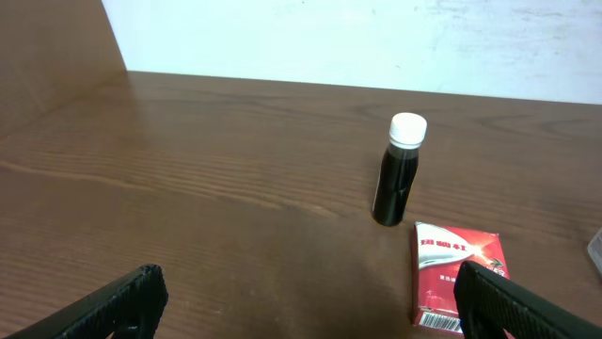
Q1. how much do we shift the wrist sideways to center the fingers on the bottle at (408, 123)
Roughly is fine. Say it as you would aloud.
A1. eighty-eight millimetres to the right

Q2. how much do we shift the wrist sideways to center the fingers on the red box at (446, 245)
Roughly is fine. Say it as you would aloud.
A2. one hundred twenty-one millimetres to the right

